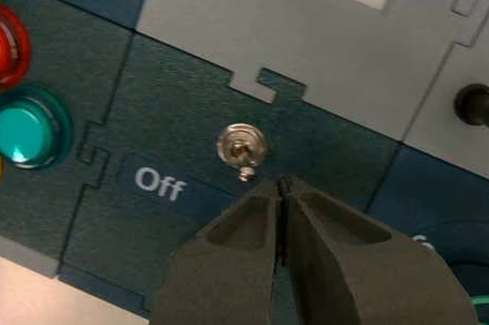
To pick up the switch at (242, 146), how wide is it across?
Approximately 1.7 cm
Guess how far the switch at (242, 146) is from the lens.
Approximately 16.1 cm
